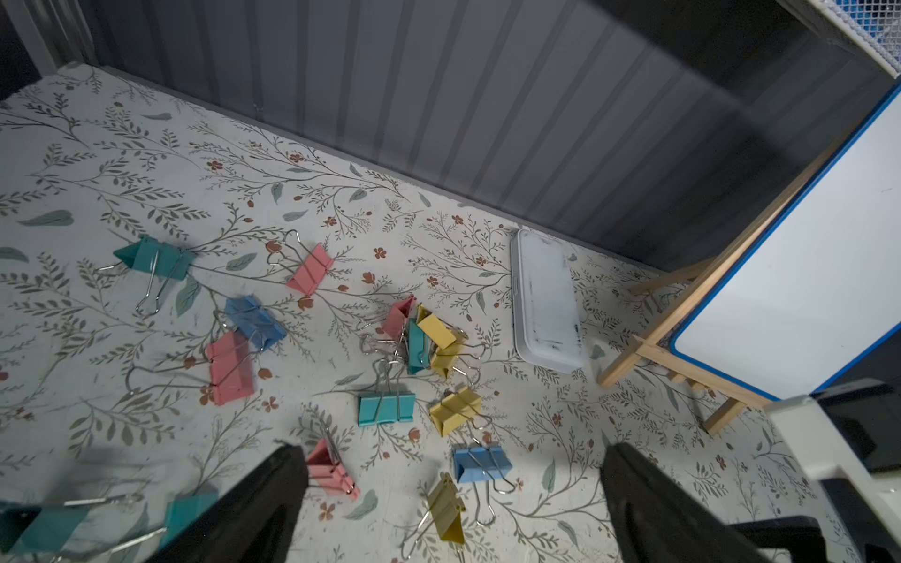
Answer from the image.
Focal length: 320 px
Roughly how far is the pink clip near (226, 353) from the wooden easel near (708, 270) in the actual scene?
~48.2 cm
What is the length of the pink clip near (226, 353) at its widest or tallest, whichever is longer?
~5.1 cm
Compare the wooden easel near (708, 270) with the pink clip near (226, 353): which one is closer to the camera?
the pink clip
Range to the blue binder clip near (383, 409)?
~29.2 cm
